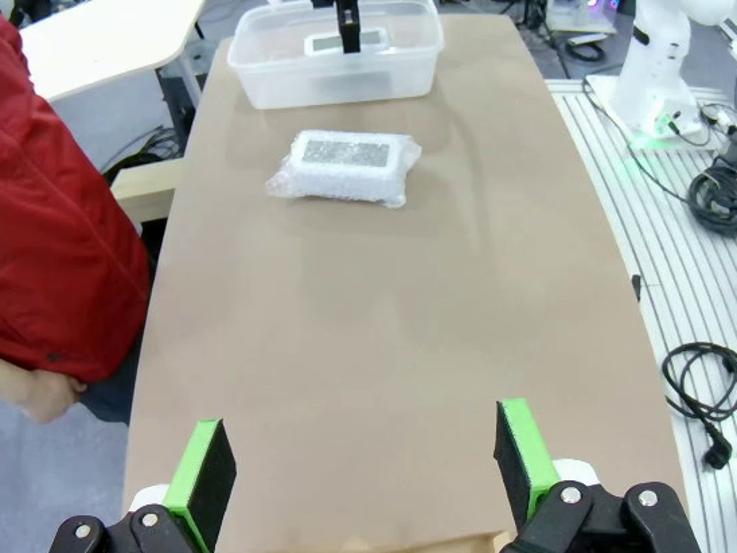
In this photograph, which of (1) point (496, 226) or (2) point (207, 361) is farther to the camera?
(1) point (496, 226)

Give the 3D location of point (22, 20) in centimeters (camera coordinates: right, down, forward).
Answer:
(-294.3, -221.4, 301.1)

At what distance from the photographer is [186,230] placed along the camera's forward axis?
24.81 inches

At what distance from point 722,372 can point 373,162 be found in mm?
606

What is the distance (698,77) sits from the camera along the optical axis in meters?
2.03

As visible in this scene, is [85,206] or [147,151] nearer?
[85,206]

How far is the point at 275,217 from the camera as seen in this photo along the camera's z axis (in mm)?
631

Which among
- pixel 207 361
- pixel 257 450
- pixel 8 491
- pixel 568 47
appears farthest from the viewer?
pixel 568 47

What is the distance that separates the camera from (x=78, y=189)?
60.2 centimetres

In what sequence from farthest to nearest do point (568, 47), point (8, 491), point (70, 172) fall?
point (568, 47) → point (8, 491) → point (70, 172)

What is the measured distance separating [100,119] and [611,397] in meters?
2.72

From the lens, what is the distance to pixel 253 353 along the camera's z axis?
528 mm

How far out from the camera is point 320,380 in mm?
507

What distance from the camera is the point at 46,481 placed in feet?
4.33

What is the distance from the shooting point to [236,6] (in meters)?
2.81

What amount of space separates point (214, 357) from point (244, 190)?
24.9cm

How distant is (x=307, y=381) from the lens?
50.6cm

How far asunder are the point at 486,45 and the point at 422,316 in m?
0.57

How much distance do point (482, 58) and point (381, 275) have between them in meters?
0.49

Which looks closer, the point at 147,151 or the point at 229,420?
the point at 229,420

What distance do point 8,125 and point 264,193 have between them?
0.36m

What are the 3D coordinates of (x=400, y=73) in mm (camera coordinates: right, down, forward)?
(49, -305, 693)

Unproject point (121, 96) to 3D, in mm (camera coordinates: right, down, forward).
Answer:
(-1397, -1034, 2409)
